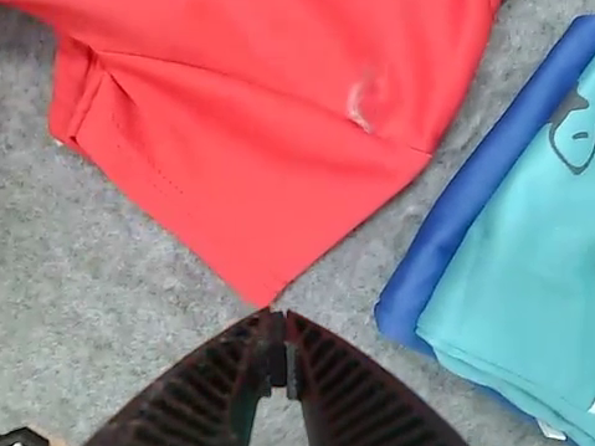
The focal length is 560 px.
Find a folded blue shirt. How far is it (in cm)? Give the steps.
Pixel: (446, 241)
Edges: (397, 340), (578, 18)
Apparent size = √((578 - 397)² + (340 - 18)²) = 369 px
True size ≈ 15.4 cm
Distance from the camera = focal length × true size / apparent size = 560 × 15.4 / 369 = 23.4 cm
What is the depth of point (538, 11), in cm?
23.8
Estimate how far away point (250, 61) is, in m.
0.22
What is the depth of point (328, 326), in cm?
27.1
